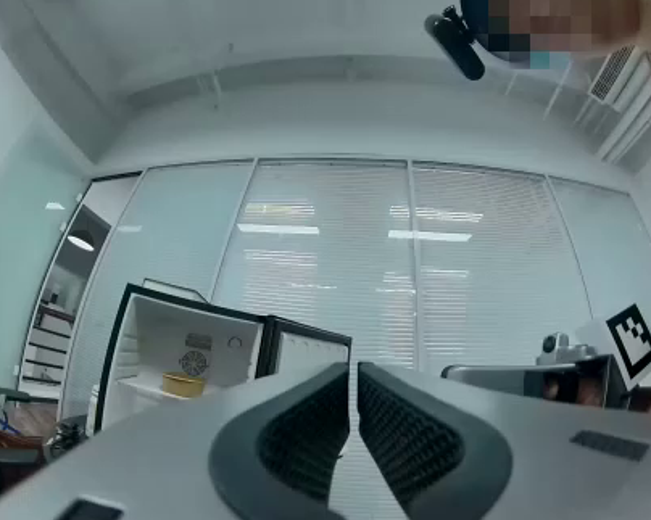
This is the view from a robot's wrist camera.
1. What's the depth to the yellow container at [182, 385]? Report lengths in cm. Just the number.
58.7
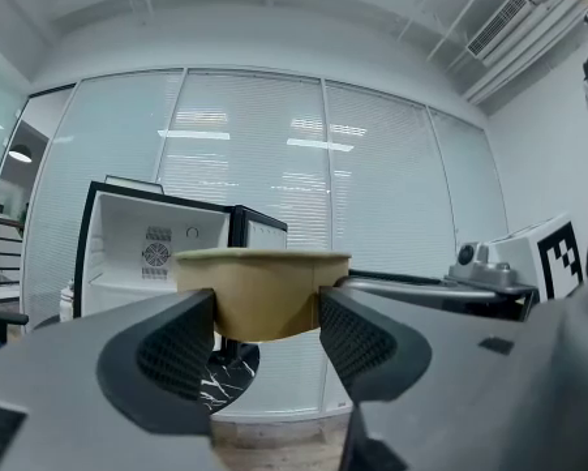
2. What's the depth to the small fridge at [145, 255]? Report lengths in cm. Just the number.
57.8
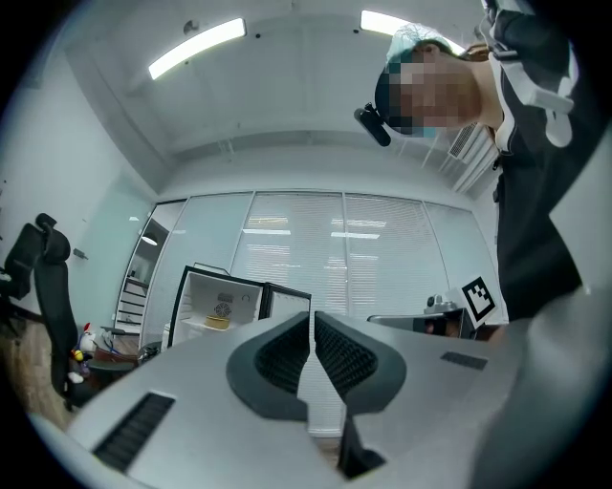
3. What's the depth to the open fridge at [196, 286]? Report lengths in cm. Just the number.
66.7
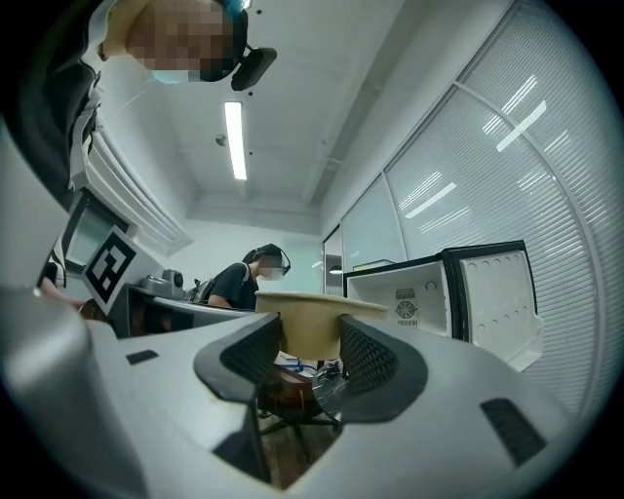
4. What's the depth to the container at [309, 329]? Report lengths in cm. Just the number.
9.9
